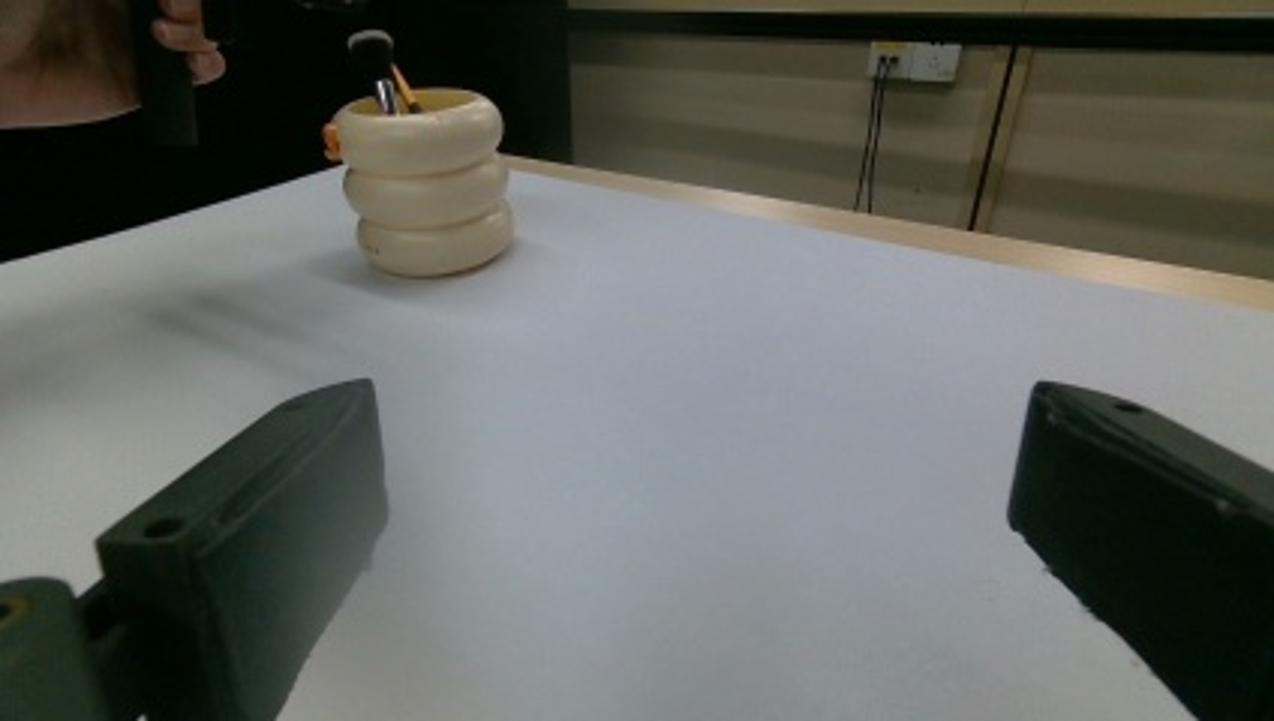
Operator: If a grasp were aimed at the exact centre of this view, on which side of the gripper would the ringed cream holder at (428, 172) be, left or right?
Robot: left
Operator: Where should a robot be, left or right of the makeup brush at (368, 43), to push it away from the side edge of the picture it's nearest?
Robot: left
Operator: Where would you grab the makeup brush at (368, 43), its left or right side, to pull it in toward the middle of the image?
Robot: right
